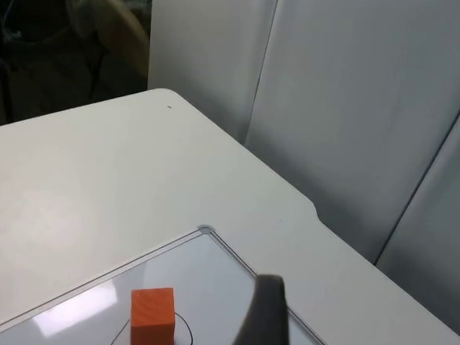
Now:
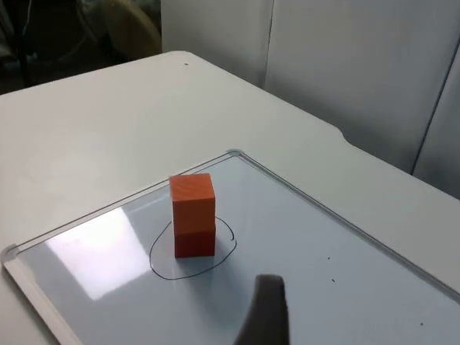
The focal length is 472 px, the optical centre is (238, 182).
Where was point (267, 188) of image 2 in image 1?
[234, 278]
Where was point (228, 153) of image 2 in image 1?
[198, 229]
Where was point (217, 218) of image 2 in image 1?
[178, 318]
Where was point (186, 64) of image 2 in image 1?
[170, 107]
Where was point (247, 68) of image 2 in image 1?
[231, 118]
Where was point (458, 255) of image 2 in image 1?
out of view
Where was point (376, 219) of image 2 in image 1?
[337, 324]
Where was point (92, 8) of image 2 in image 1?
[81, 3]
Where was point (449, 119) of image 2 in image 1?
[421, 219]
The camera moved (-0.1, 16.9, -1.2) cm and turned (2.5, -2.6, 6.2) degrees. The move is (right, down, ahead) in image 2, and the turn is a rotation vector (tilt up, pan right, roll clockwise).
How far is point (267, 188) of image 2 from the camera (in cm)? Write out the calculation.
Same point in image 1: (234, 278)
Lens distortion: small
With the camera's turn undone = (234, 278) rotated by (-2.5, 2.6, -6.2) degrees = (267, 298)
Shift in y = 298 - 188 = 110 px
Pixels from centre = 298 - 182 = 116 px
Depth = (focal length · move down - pixels from centre · move ahead) / shift = (472 · 16.9 - 116 · (-1.2)) / 110 = (7976.8 - (-139.2)) / 110 = 8116 / 110 = 73.8 cm
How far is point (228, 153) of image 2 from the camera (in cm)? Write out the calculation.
Same point in image 1: (198, 229)
Lens distortion: small
With the camera's turn undone = (198, 229) rotated by (-2.5, 2.6, -6.2) degrees = (226, 253)
Shift in y = 253 - 153 = 100 px
Pixels from centre = 253 - 182 = 71 px
Depth = (focal length · move down - pixels from centre · move ahead) / shift = (472 · 16.9 - 71 · (-1.2)) / 100 = (7976.8 - (-85.2)) / 100 = 8062 / 100 = 80.6 cm
